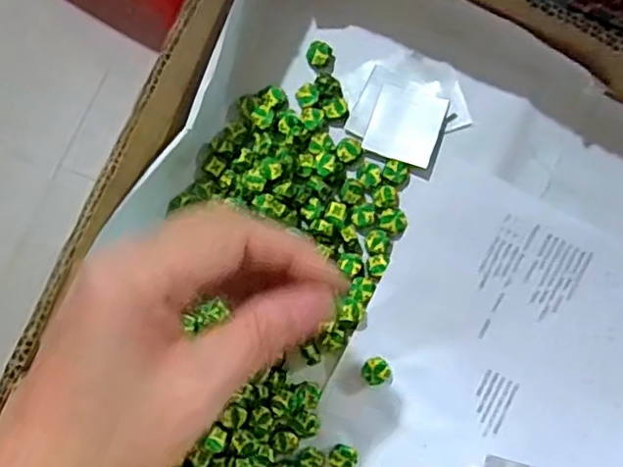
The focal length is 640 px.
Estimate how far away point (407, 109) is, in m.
0.32
